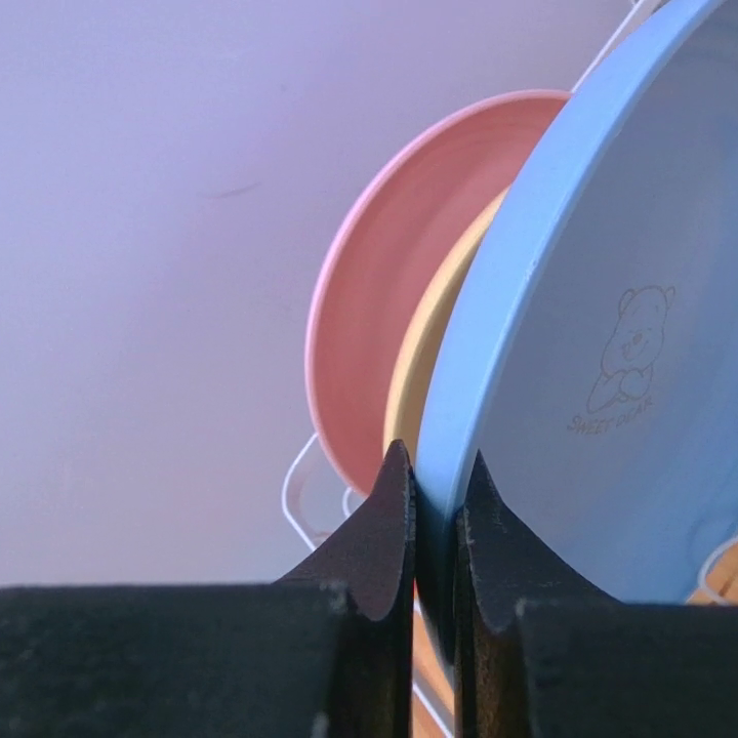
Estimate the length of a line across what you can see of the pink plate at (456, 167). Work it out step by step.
Real size ~ 13.8 cm
Edges: (317, 432), (485, 100)
Size in pixels = sqrt((485 - 317)**2 + (432 - 100)**2) = 372 px
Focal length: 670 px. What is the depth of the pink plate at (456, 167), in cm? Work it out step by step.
Distance from the camera = focal length * real size / size in pixels = 670 * 13.8 / 372 = 24.9 cm
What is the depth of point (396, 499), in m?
0.11
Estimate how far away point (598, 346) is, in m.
0.17
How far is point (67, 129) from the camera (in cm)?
29.4
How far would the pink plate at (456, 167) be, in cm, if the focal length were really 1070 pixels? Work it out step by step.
Distance from the camera = focal length * real size / size in pixels = 1070 * 13.8 / 372 = 39.7 cm
